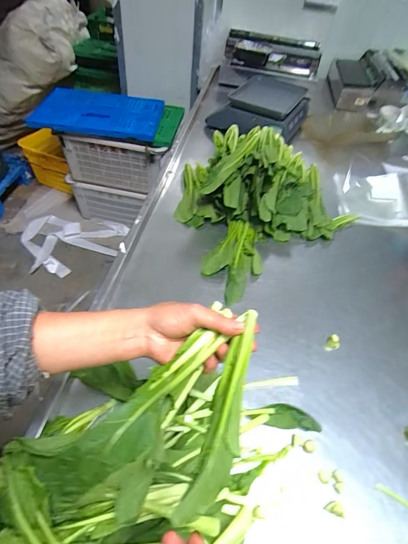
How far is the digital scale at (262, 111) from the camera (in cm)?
129.7
